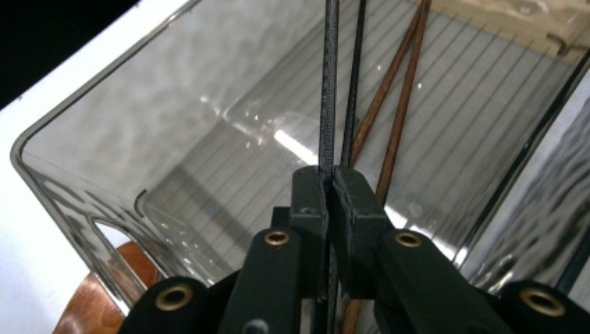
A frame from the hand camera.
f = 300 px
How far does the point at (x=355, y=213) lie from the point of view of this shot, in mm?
~73 mm.
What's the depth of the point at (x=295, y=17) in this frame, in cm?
~20.8 cm.
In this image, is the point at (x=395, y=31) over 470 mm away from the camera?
Nope.
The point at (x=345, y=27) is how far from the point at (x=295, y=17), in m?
~0.041 m.
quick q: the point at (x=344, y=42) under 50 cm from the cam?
Yep.
